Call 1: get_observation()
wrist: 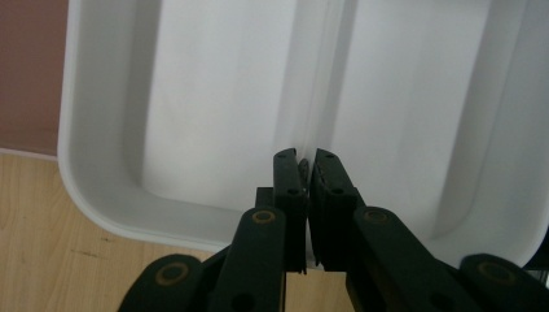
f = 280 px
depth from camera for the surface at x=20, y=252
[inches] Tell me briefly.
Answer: The depth is 12.1 inches.
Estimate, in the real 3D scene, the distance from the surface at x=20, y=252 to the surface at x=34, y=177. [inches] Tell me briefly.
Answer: It's about 3.4 inches.
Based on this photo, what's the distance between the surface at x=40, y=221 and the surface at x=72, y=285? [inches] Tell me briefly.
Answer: About 3.1 inches, straight-line.
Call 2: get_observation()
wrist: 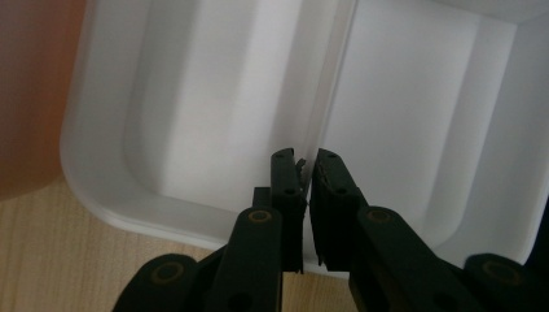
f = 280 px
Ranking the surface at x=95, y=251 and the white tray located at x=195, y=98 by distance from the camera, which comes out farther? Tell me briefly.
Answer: It's the surface at x=95, y=251.
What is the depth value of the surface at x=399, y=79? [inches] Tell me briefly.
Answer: 4.3 inches or so.
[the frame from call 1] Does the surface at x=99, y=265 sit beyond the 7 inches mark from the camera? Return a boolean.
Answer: true
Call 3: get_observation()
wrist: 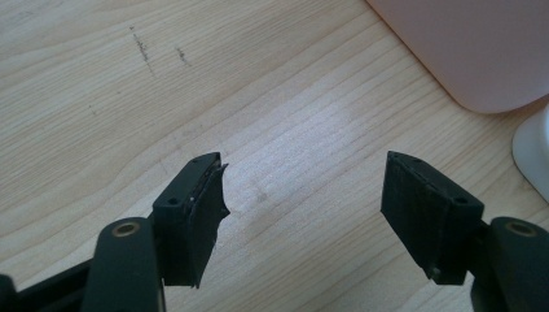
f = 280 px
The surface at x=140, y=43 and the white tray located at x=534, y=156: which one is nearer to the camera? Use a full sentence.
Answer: It looks like the white tray located at x=534, y=156 is nearer.
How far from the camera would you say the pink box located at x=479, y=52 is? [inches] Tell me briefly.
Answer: Depth: 5.1 inches.
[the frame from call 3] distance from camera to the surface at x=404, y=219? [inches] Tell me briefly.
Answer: I'd say 3.5 inches.
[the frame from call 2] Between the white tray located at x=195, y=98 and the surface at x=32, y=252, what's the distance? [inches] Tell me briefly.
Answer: Around 4.2 inches, point to point.
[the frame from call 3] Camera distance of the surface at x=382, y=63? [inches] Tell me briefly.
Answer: Close to 6.5 inches.
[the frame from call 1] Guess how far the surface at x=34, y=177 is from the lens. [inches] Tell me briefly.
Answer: It's about 11.7 inches away.
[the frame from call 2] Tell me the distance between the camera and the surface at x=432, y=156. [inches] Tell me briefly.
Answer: The depth is 4.5 inches.
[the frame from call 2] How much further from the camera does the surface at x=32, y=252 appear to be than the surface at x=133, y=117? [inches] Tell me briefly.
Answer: About 1.0 inches.
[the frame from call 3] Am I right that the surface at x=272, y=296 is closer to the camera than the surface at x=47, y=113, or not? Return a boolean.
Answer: true
